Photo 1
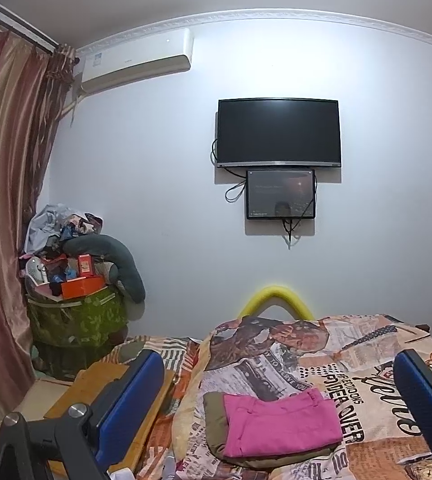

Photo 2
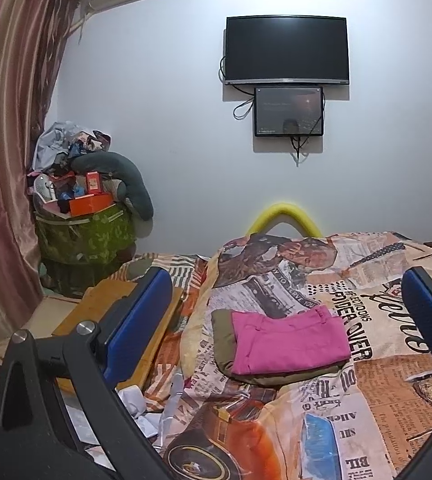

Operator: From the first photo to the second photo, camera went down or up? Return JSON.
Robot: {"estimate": "down"}
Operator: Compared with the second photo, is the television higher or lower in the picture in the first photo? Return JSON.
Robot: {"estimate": "lower"}
